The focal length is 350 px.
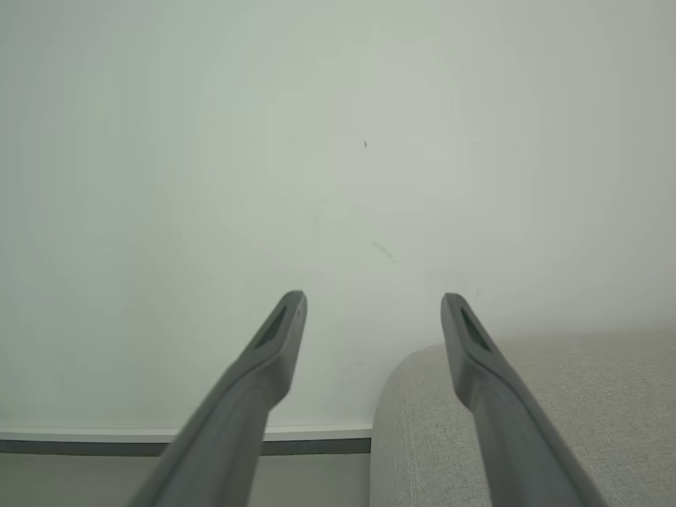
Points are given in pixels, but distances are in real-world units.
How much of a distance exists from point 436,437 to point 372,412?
38.3cm

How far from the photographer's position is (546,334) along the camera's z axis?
0.567 m

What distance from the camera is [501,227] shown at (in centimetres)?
52.3

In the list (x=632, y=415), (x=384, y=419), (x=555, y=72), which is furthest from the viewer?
(x=555, y=72)

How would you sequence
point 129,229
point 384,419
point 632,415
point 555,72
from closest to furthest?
point 632,415 < point 384,419 < point 555,72 < point 129,229

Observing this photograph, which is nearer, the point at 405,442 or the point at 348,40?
the point at 405,442

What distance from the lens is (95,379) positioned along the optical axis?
2.233ft

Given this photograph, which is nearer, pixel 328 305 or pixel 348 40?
pixel 348 40

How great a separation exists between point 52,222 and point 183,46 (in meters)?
0.355

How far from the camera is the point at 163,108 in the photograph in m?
0.527

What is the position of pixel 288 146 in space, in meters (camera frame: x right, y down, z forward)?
(-0.073, -0.156, 0.524)

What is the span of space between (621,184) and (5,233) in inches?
39.19

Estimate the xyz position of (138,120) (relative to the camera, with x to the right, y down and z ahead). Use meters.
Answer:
(-0.288, -0.191, 0.535)

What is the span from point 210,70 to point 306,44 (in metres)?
0.138

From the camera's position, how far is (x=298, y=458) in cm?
67.9

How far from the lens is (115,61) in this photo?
0.516m

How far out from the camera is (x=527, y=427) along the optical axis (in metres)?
0.057

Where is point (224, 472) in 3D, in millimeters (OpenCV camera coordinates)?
(-20, 38, 59)

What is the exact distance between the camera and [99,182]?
22.31 inches

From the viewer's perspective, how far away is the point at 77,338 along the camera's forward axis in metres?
0.655

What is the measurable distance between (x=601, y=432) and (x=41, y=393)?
94.1 centimetres

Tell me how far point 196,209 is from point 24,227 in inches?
11.68

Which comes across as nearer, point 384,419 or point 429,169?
point 384,419
